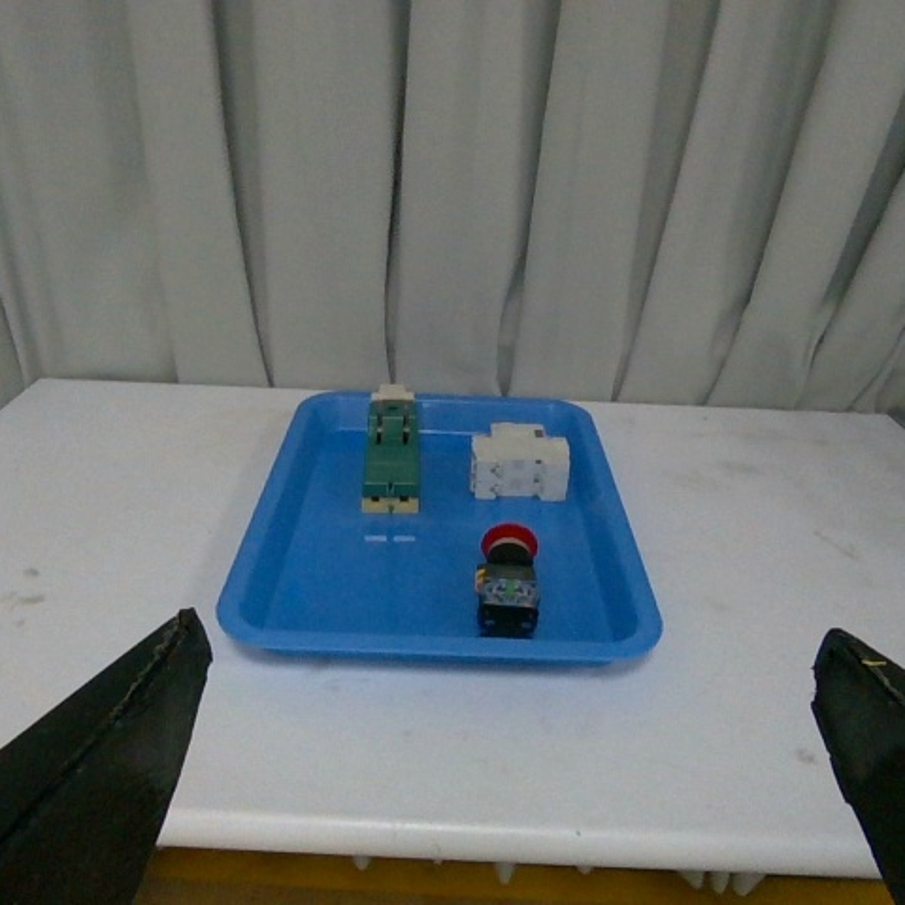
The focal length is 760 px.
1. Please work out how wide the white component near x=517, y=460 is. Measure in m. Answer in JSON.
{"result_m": 0.075}
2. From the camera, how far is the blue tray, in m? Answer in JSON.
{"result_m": 0.518}
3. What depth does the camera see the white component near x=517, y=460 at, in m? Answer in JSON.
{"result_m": 0.591}
